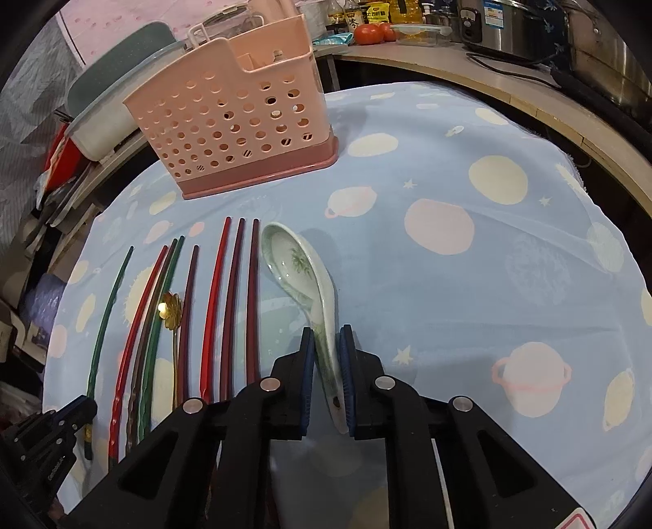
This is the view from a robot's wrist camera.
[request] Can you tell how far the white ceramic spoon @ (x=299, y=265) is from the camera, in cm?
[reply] That's 15.1 cm.
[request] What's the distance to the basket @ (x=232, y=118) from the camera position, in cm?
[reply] 17.2 cm.
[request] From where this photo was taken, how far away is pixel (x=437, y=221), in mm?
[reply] The camera is 153 mm from pixel (x=437, y=221).
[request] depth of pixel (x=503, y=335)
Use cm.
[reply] It's 10.5 cm away.
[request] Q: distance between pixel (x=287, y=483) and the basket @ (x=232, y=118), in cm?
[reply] It's about 25.3 cm.
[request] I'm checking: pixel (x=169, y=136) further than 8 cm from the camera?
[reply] Yes.
